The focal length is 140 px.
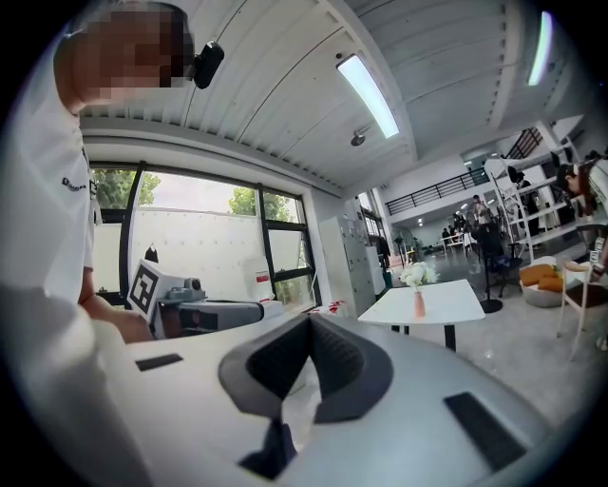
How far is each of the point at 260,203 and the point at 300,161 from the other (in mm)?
1018

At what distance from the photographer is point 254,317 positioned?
148mm

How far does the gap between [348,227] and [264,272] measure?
1.64 meters

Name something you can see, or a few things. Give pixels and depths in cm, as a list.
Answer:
- vase [418,302]: 62.2 cm

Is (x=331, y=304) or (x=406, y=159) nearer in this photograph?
(x=331, y=304)

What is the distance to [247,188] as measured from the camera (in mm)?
2094

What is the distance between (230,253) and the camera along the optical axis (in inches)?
66.60

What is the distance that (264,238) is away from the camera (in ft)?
6.58

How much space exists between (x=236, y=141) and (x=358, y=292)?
113.23 inches

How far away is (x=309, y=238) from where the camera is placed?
8.871 ft

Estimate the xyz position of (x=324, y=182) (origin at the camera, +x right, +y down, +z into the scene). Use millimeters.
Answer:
(315, -1295, 2968)

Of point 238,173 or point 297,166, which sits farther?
point 297,166

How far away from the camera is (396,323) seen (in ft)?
2.09

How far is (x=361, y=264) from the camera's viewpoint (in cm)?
244.2

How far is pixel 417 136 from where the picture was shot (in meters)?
1.82

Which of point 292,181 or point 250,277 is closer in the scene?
point 250,277

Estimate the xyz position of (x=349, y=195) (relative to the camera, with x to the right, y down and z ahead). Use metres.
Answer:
(0.979, -1.155, 3.414)

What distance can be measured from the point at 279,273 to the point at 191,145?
6.846ft
